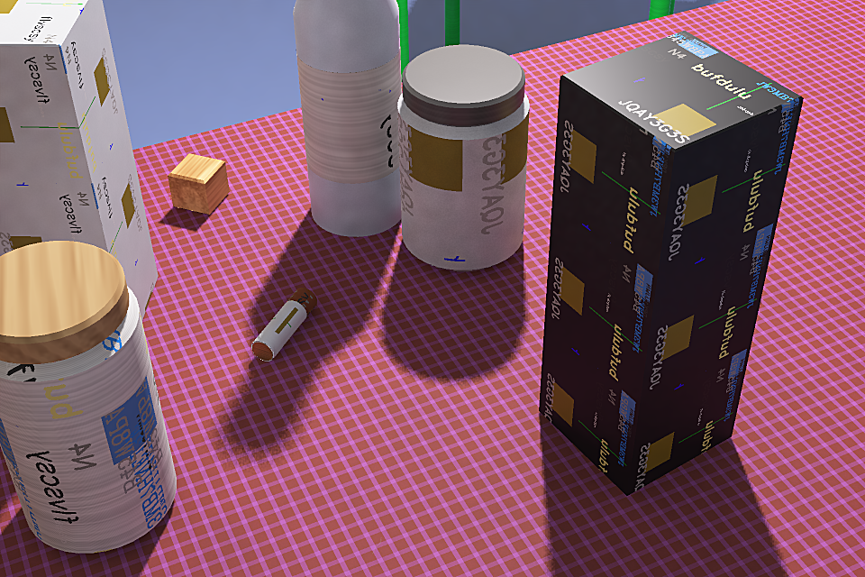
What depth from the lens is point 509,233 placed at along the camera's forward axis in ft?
2.324

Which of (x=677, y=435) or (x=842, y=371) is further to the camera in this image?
(x=842, y=371)

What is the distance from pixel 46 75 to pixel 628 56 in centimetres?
26.6

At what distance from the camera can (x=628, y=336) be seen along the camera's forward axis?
531 mm

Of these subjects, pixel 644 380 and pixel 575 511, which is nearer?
pixel 644 380

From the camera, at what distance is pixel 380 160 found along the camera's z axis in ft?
2.354

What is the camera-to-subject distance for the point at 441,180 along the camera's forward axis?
0.673 m

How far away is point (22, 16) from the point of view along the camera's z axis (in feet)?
1.867

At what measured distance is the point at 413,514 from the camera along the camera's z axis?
578mm

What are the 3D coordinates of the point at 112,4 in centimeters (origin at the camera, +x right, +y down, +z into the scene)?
(-66.4, -58.9, 249.8)

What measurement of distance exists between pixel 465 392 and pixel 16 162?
25.5 cm

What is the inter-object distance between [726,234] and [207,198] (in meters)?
0.365

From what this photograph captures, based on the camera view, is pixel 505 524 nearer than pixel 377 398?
Yes

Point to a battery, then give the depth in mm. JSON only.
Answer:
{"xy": [284, 325], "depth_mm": 665}

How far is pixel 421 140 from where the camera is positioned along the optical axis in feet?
2.177

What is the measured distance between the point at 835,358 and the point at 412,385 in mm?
232

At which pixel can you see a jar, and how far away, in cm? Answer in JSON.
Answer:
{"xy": [79, 399], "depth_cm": 49.6}

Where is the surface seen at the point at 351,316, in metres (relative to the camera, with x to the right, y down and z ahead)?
(-0.046, 0.016, 0.689)

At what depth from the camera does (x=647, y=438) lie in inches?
22.23
